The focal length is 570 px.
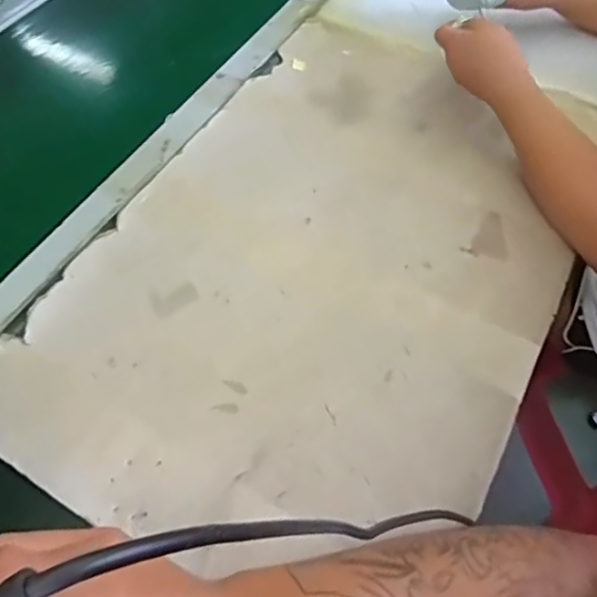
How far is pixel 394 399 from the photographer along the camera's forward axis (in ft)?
1.563

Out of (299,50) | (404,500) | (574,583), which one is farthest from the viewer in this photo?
(299,50)

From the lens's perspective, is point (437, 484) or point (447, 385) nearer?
point (437, 484)

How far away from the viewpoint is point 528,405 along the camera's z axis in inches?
42.12

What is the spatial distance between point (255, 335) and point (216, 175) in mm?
187

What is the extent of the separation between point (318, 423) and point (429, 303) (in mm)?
150

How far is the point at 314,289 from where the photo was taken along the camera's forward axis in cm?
53.1

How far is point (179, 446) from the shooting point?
456mm

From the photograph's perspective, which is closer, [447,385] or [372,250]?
[447,385]

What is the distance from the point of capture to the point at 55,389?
1.547 feet

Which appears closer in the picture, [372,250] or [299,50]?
[372,250]

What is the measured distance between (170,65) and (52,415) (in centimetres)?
168.7

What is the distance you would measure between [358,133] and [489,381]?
1.022ft

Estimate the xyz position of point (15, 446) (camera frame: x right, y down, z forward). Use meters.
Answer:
(-0.220, 0.114, 0.448)

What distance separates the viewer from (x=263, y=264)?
1.778ft

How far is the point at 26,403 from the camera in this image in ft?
1.526

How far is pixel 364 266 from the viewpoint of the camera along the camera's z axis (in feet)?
1.778

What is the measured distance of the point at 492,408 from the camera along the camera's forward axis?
48.0cm

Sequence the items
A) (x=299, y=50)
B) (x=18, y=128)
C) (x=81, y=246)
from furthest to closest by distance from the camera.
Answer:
(x=18, y=128) → (x=299, y=50) → (x=81, y=246)

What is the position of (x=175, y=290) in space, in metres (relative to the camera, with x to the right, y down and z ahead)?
(-0.114, -0.008, 0.526)

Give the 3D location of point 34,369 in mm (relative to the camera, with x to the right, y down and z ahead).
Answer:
(-222, 59, 479)

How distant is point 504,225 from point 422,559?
32.9 centimetres

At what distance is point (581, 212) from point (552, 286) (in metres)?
0.071
